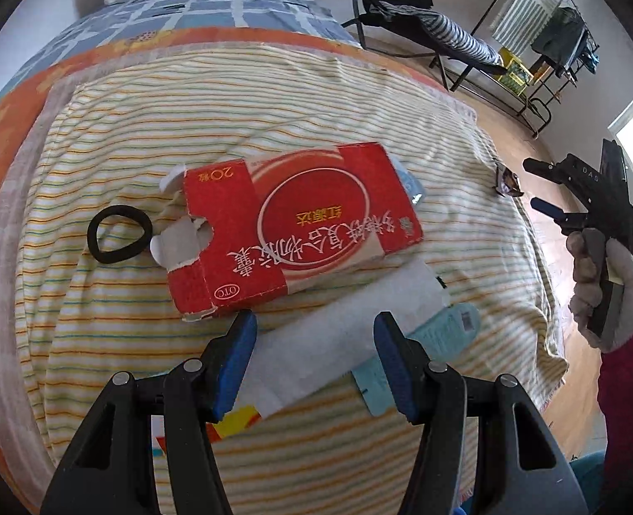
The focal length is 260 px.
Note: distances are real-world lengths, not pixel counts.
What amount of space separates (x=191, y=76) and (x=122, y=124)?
8.3 centimetres

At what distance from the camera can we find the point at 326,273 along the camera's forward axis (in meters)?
0.131

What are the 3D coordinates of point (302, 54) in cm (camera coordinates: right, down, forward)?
(-1.6, -24.1, 23.5)

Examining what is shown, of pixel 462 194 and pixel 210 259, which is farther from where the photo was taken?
pixel 462 194

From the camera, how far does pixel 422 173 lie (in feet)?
0.713

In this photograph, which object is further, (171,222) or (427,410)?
(171,222)

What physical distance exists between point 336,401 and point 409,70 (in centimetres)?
56.5

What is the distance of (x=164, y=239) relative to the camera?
120 millimetres

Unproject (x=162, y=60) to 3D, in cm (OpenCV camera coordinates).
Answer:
(-16.0, -20.5, 17.0)

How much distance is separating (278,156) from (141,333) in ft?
0.408

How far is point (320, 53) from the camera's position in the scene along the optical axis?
0.247 meters

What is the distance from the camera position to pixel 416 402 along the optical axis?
0.061 metres

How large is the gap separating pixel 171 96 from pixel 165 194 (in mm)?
106

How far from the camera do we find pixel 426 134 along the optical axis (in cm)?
25.2

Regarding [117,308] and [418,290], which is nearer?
[117,308]

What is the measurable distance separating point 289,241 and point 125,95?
20.7 centimetres

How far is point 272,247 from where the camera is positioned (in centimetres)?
12.4

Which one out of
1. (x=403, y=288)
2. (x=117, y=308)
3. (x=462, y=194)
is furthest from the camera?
(x=462, y=194)

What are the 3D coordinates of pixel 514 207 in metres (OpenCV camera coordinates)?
(0.277, -0.068, 0.275)

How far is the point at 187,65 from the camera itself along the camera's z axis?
6.96 inches

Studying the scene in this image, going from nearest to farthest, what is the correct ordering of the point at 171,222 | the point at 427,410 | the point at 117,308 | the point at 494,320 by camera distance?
the point at 427,410
the point at 117,308
the point at 171,222
the point at 494,320

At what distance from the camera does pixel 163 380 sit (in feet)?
0.217

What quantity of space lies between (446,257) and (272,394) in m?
0.161
